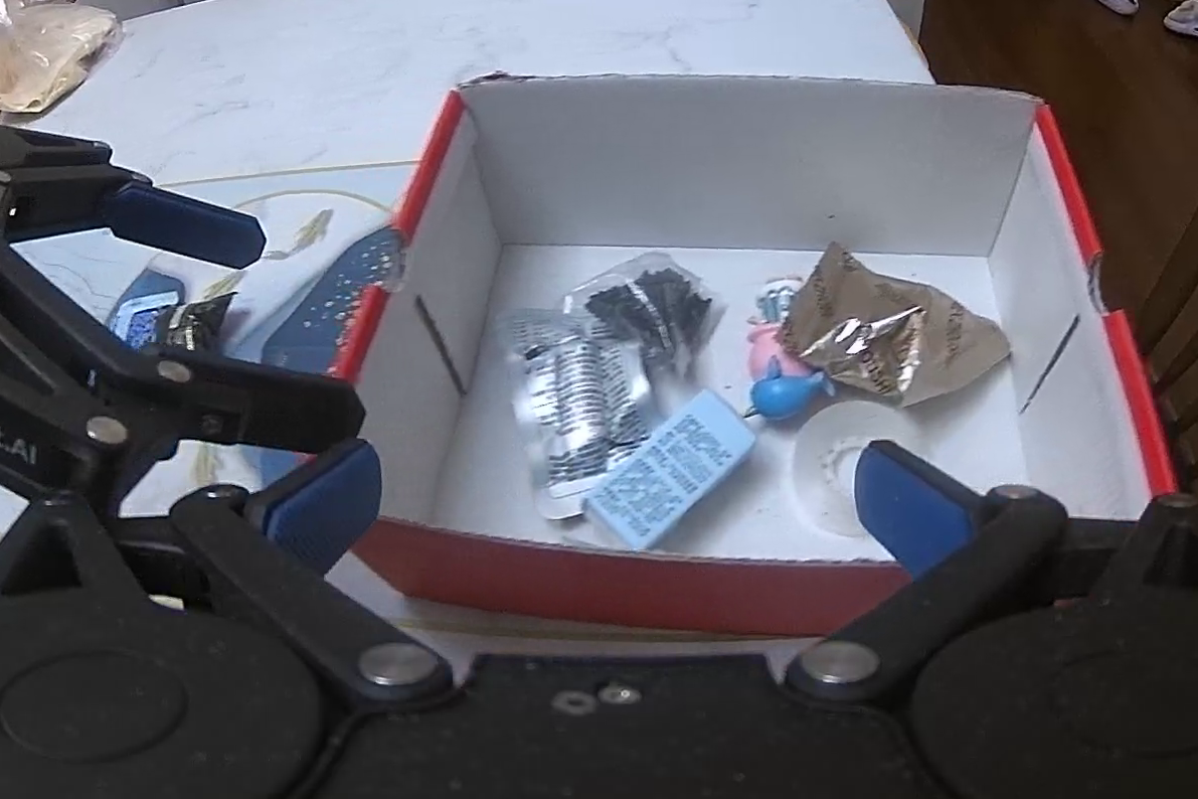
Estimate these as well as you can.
Q1. Looking from the camera, where would a wedge on the silver packet at pixel <578, 391> stop it from drifting sideways into the pink-and-blue toy, left or right?
A1. Right.

Q2. Which side of the gold foil wrapper, left or right from the camera's view, is nearer to the small blue-and-black packet at pixel <166, 316> for a hand to reach in?
A2. Left.

Q3. Sliding the pink-and-blue toy away from the silver packet at pixel <578, 391>? Push it right or left, as the camera sees it?
A3. Right.

Q4. If you pull the gold foil wrapper toward the centre of the photo, on which side of it are you, left or right?
A4. Left.

